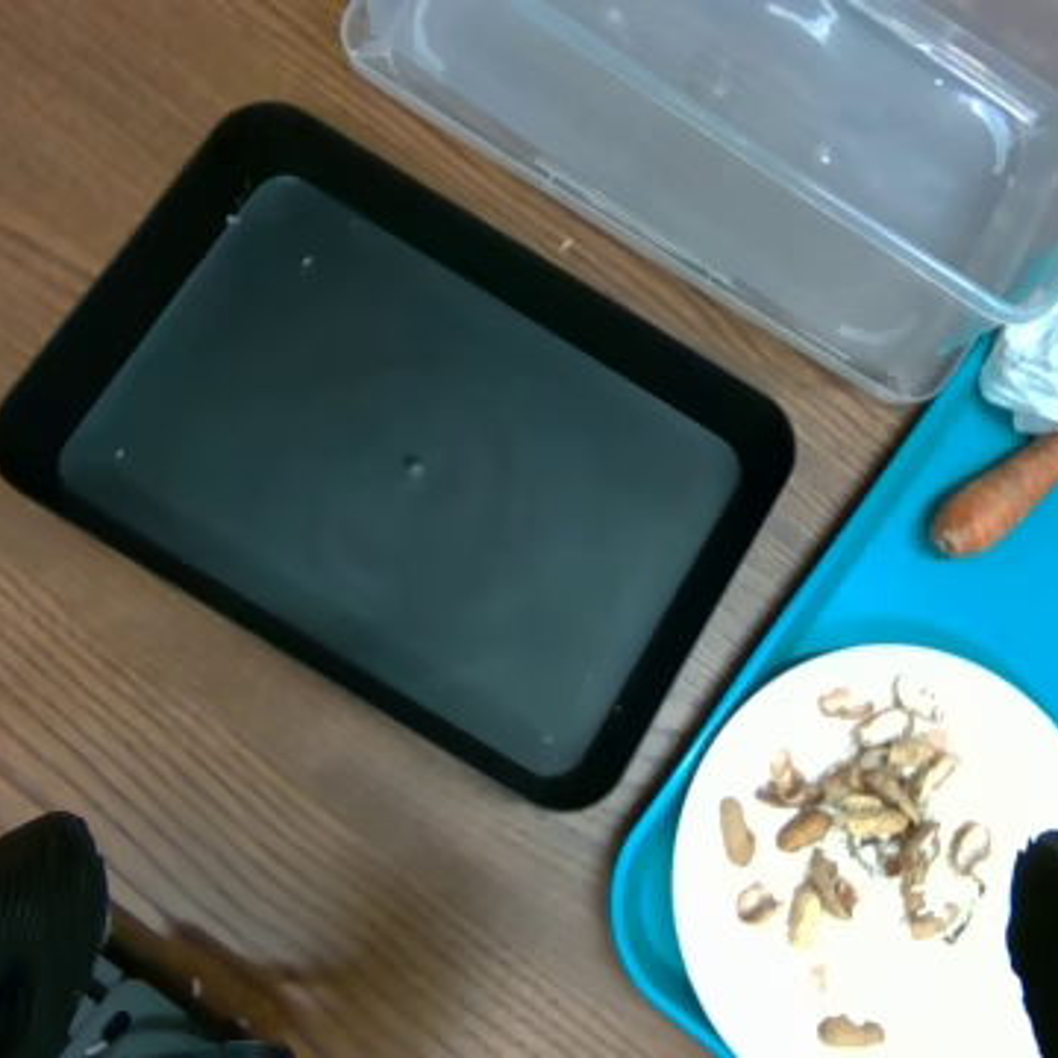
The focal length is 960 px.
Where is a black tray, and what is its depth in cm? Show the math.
Position in the image: (339, 409)
Edges: (109, 269), (699, 627)
Apparent size = √((699 - 109)² + (627 - 269)²) = 690 px
Physical size ≈ 27.6 cm
Distance = focal length · physical size / apparent size = 960 · 27.6 / 690 = 38.4 cm
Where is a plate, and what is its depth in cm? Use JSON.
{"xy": [921, 985], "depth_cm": 38.3}
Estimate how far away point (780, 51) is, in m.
0.457
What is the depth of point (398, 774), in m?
0.378
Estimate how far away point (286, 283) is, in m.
0.406
